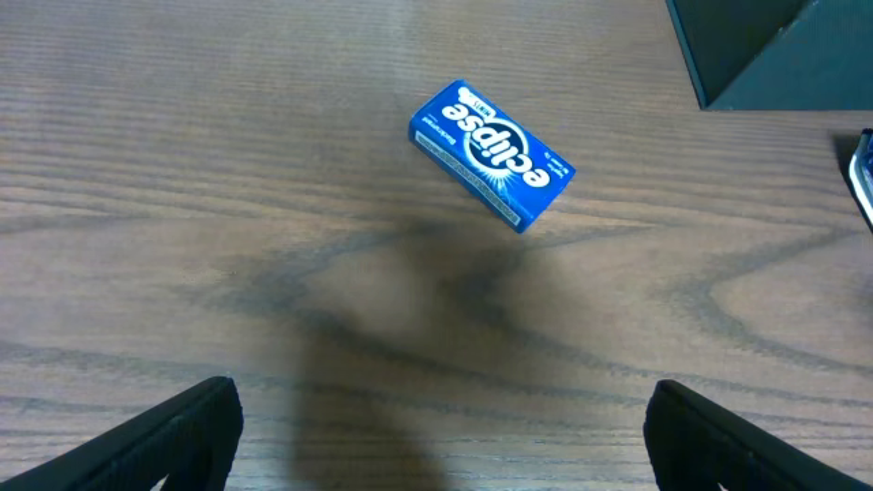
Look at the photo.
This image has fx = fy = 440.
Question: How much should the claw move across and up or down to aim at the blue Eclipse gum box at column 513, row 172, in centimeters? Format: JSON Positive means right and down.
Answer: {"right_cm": 3.5, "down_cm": -1.2}

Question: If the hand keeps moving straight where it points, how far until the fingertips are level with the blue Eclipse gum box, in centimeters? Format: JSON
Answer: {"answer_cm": 13.0}

